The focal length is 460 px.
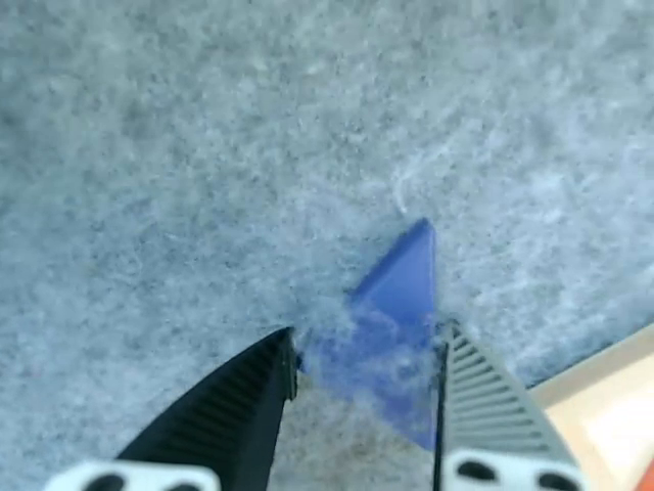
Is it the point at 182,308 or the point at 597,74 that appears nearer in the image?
the point at 597,74

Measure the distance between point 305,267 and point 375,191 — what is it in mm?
24

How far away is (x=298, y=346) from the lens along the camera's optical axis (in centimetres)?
11.2

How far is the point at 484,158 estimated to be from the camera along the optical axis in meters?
0.093

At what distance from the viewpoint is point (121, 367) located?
0.119 meters

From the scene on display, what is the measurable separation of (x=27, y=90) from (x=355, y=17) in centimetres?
6.3

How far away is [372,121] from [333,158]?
10mm

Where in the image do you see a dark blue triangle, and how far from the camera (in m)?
[393,307], 0.105 m

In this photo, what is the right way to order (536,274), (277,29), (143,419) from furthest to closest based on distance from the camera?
1. (143,419)
2. (536,274)
3. (277,29)

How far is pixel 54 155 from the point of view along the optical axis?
0.094 m

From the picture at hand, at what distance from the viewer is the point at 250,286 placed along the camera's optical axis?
107mm

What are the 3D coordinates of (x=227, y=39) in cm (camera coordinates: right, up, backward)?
(-1.8, 3.7, -8.3)

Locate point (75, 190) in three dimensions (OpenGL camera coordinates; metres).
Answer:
(-0.053, 0.011, -0.097)

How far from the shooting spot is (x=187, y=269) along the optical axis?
10.5cm

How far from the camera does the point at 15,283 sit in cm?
10.8

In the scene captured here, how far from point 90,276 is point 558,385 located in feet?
0.384

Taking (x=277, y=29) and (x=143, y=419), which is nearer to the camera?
(x=277, y=29)

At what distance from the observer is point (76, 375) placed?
12.0 cm
